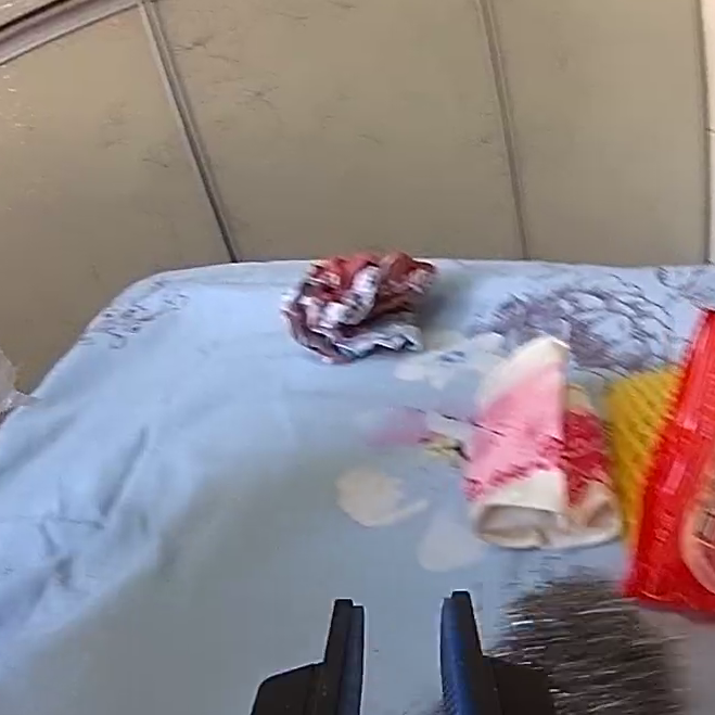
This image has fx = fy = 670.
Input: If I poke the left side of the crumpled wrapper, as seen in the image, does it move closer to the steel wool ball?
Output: yes
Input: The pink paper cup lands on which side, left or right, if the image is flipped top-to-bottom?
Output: right
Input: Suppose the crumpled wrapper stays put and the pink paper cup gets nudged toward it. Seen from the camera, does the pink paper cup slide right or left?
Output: left
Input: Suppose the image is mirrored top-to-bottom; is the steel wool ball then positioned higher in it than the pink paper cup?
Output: yes
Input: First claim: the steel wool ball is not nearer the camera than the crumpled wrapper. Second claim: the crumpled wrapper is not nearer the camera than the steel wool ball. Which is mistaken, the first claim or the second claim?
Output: the first claim
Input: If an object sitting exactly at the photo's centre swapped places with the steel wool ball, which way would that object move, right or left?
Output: right
